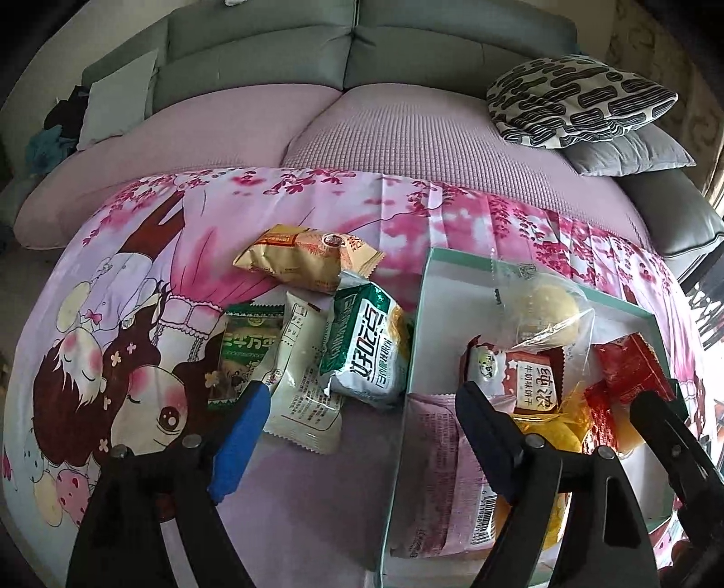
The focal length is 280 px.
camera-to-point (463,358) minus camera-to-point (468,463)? 61 mm.
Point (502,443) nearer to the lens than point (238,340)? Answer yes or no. Yes.
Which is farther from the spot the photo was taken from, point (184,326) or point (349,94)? Point (349,94).
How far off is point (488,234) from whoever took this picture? 255 mm.
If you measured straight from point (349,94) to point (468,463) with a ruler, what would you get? 780 mm.
